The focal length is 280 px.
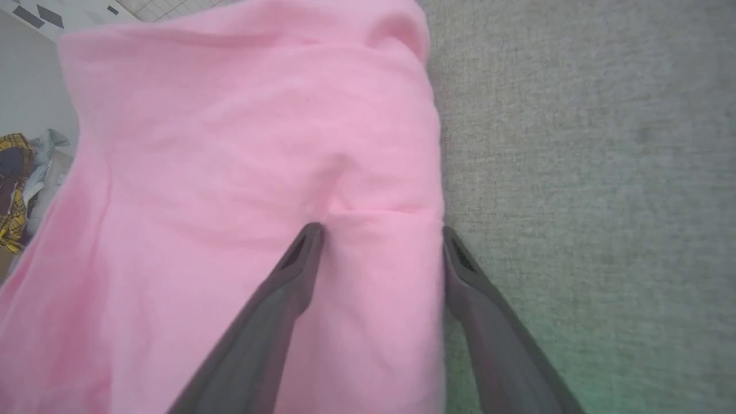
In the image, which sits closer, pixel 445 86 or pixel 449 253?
pixel 449 253

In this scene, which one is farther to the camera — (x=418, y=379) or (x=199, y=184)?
(x=199, y=184)

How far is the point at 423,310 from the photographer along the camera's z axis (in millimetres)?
86

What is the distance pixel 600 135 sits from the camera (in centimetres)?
9.0

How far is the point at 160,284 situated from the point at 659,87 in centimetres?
21.2

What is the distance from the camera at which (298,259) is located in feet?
0.28

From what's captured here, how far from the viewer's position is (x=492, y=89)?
0.11 meters

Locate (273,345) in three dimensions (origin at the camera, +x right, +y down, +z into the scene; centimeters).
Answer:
(-2.2, 3.2, 6.6)

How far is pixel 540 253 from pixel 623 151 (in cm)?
4.0

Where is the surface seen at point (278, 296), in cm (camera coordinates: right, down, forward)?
(-2.3, 2.4, 7.4)

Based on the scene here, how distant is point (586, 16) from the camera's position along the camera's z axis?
0.343 ft

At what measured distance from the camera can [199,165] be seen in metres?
0.13

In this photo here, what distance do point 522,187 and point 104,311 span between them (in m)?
0.21

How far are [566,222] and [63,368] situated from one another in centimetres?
24.0

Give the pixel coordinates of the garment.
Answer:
(230, 144)

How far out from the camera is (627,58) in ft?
0.30

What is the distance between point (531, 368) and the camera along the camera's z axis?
0.06 m
